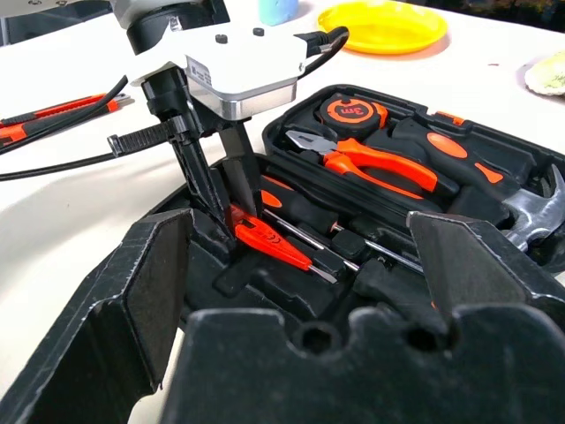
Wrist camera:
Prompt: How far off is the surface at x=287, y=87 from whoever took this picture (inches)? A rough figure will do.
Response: 6 inches

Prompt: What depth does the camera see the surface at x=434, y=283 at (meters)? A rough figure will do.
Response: 0.09 meters

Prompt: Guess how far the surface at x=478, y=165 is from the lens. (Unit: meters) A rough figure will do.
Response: 0.26 meters

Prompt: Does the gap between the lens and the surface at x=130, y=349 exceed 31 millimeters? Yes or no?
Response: yes

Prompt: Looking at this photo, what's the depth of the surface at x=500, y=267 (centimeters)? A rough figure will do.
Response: 6 centimeters

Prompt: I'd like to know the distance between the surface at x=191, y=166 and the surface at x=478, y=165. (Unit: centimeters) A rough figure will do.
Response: 21 centimeters

